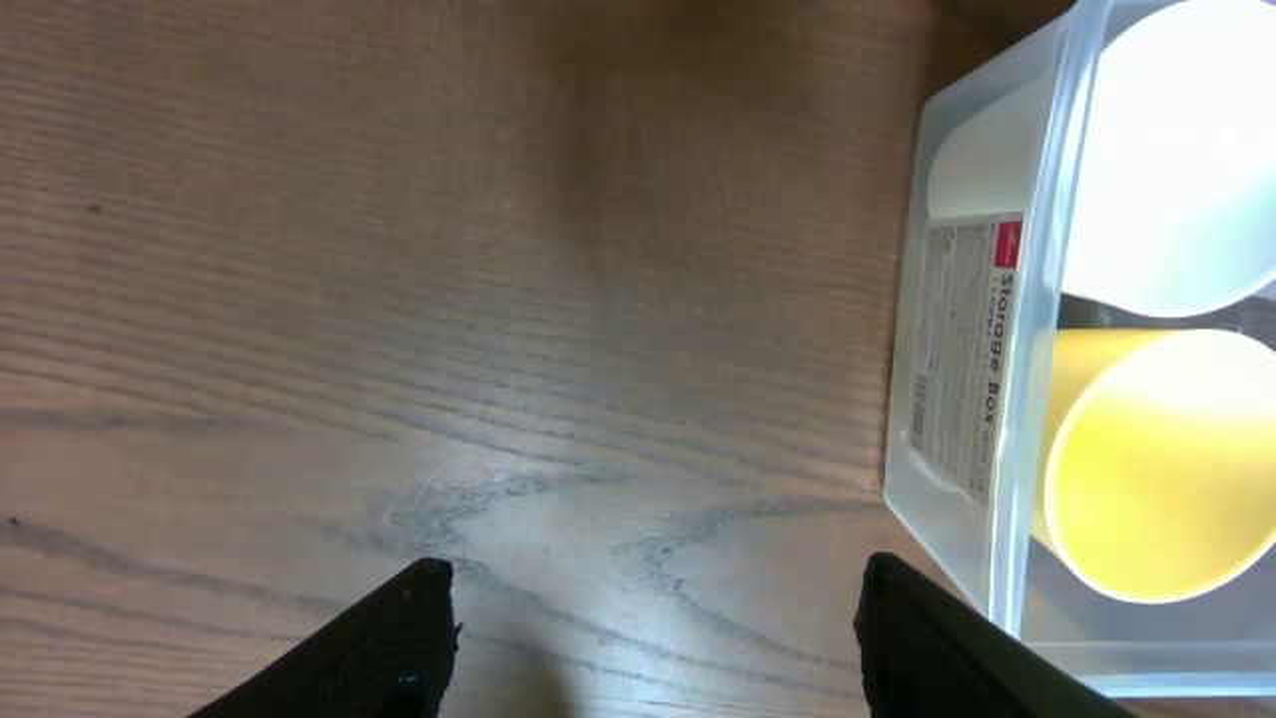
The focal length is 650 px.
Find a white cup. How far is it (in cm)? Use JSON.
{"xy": [1171, 242], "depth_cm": 17.3}
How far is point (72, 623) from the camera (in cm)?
24.9
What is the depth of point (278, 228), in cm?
22.9
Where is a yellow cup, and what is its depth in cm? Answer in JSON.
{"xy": [1153, 517], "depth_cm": 19.7}
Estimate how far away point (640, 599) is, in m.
0.266
